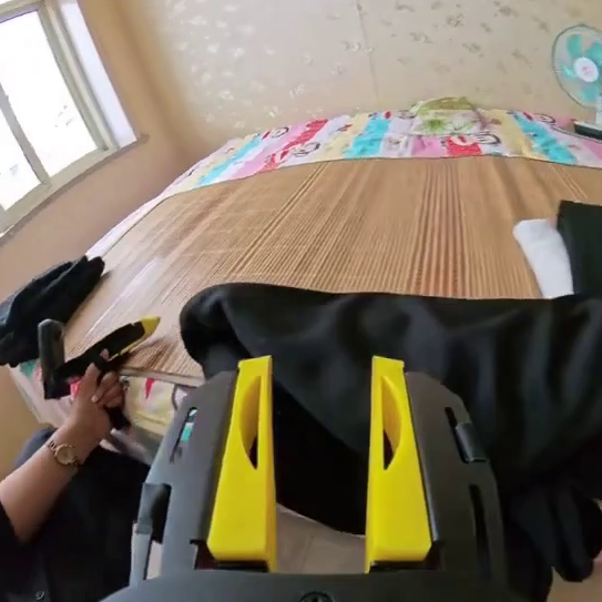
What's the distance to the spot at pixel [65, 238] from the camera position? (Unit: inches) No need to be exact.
53 inches.
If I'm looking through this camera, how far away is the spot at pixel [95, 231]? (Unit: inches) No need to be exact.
58 inches.
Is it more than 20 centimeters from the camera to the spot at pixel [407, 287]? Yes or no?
Yes.
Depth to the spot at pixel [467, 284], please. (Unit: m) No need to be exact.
0.39 meters.
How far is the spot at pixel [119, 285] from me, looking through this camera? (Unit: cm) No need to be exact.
73 centimeters.
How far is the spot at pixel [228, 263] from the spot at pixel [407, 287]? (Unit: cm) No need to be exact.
35 centimeters.
